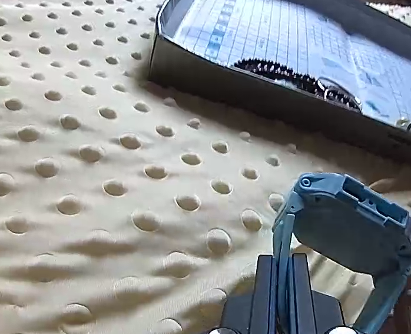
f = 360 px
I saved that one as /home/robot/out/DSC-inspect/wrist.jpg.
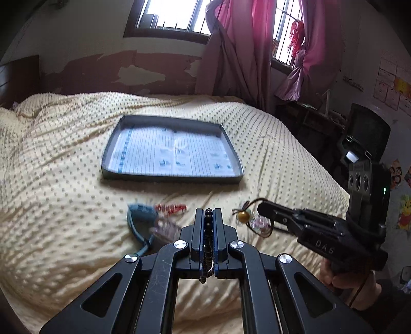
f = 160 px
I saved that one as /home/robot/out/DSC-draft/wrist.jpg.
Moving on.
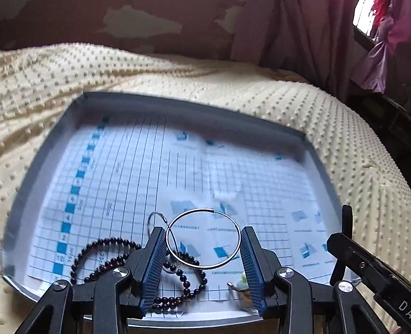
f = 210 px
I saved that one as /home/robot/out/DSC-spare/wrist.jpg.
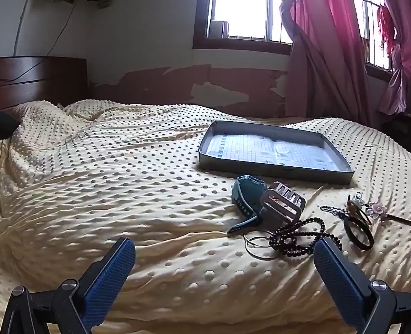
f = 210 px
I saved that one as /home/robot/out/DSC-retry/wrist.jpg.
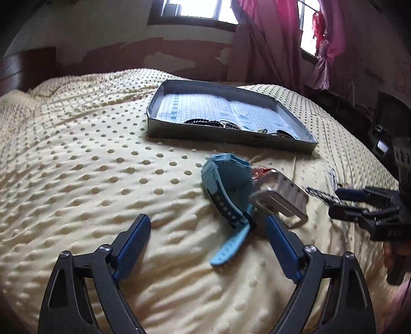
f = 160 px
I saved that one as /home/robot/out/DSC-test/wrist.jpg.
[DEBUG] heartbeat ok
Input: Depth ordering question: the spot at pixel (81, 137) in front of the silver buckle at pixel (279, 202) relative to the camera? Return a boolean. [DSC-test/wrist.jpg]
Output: false
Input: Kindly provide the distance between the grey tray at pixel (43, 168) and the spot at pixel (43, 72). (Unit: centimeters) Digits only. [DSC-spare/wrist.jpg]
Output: 25.4
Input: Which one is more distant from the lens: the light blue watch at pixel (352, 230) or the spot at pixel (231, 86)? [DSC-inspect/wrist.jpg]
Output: spot at pixel (231, 86)
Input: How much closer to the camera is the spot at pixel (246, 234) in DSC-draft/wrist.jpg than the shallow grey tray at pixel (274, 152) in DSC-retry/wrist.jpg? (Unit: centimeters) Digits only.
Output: 23.4
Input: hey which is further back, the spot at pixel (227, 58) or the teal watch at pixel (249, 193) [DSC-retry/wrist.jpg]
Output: spot at pixel (227, 58)
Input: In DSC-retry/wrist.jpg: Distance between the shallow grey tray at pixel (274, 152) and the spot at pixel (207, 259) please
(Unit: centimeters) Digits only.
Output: 37.4
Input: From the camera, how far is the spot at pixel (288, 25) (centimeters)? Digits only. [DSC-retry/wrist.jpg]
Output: 108.8
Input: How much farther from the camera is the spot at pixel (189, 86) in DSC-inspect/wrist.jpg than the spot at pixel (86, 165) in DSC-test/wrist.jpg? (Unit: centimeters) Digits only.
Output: 9.3
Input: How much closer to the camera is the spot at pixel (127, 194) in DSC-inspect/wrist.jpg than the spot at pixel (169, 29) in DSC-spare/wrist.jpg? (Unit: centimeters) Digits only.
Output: 64.5
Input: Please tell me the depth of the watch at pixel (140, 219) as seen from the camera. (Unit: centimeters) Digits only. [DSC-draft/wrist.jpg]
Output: 23.9
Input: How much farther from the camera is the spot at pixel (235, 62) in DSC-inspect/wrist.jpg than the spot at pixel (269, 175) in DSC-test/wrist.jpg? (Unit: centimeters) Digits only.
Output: 13.0
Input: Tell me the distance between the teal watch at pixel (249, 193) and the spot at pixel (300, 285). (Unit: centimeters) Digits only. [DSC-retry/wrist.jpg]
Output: 16.0
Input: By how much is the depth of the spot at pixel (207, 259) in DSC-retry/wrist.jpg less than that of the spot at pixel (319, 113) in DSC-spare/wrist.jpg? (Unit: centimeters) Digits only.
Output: 17.9
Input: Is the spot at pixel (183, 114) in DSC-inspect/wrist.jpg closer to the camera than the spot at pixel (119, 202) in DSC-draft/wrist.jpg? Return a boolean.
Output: true
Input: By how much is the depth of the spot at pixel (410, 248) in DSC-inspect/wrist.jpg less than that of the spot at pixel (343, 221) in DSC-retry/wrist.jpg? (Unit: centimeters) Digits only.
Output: 14.7
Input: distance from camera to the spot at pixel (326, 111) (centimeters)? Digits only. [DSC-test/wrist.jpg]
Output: 92.5
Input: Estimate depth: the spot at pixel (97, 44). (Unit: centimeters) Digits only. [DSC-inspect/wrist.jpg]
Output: 24.7
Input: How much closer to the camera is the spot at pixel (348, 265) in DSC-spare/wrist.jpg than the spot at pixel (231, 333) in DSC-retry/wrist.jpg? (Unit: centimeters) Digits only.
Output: 5.2
